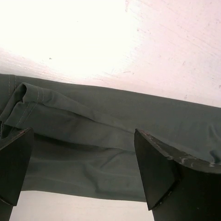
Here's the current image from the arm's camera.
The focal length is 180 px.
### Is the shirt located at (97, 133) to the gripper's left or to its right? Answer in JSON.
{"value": "right"}

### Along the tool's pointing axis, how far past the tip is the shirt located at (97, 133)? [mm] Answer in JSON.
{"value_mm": 54}

